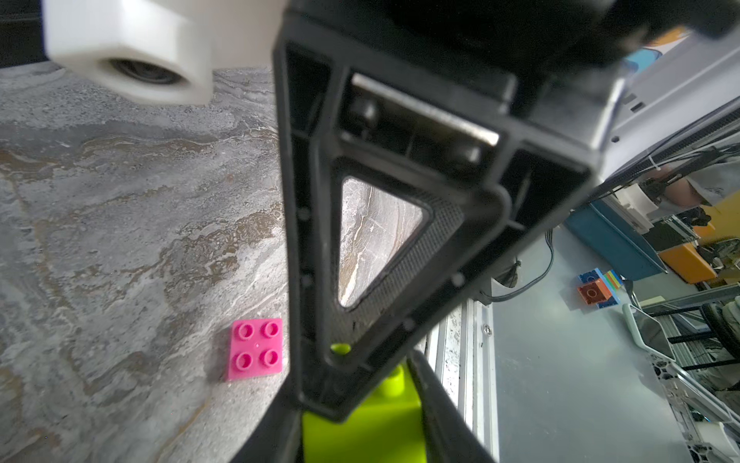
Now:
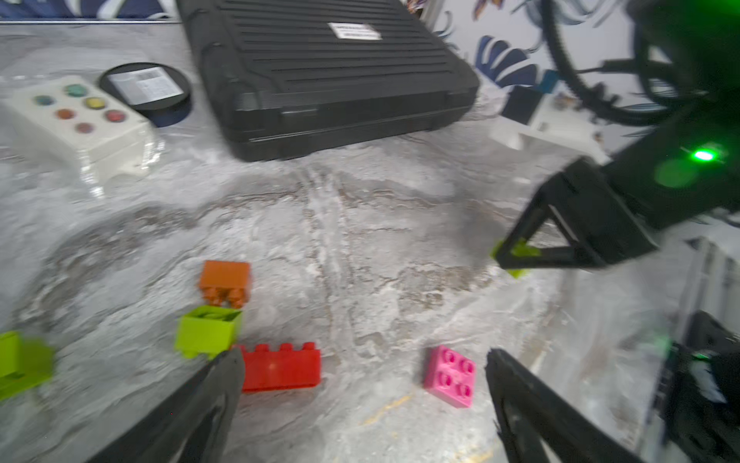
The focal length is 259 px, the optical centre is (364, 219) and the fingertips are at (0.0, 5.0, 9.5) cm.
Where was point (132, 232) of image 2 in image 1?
out of view
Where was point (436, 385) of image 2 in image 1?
[232, 373]
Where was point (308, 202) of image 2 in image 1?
out of view
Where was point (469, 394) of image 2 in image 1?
[277, 357]
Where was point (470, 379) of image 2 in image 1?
[276, 341]
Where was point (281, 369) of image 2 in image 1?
out of view
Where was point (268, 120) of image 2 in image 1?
out of view
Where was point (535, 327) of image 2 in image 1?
[347, 245]
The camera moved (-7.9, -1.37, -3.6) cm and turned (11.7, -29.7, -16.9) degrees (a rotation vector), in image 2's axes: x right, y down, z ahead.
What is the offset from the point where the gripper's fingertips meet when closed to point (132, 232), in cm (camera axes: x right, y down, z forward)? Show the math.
Same point in image 1: out of view, so can't triangulate
Depth by eye ~ 21.8 cm
Right of the camera = (x - centre x) * depth / focal length = (132 - 364) * 21.8 / 259 = -19.5 cm
Down from the camera = (y - centre y) * depth / focal length = (232 - 219) * 21.8 / 259 = 1.1 cm
Offset = (right, down, depth) - fingertips = (-19.5, 1.1, 21.8) - (0.0, 5.0, 9.5) = (-19.5, -3.9, 12.3) cm
Would closing now pinch that exact spot? no
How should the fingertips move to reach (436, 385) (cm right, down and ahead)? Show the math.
Same point in image 1: (232, 373)
Lens distortion: small
With the camera's turn undone = (232, 373) rotated by (-11.7, 29.7, 16.9) degrees = (324, 395)
Parallax in x = 324 - 436 = -112 px
Pixels from centre = 324 - 364 = -40 px
Depth = (focal length * move right - pixels from centre * move ahead) / parallax = (259 * (-7.9) - (-40) * (-3.6)) / (-112) = (-2046.1 - 144) / (-112) = -2190.1 / (-112) = 19.6 cm
Right of the camera ~ 5.4 cm
Down from the camera ~ 11.8 cm
Offset = (right, down, depth) - fingertips = (5.4, 11.8, 19.6) - (0.0, 5.0, 9.5) = (5.4, 6.8, 10.1) cm
Would closing now pinch that exact spot? no
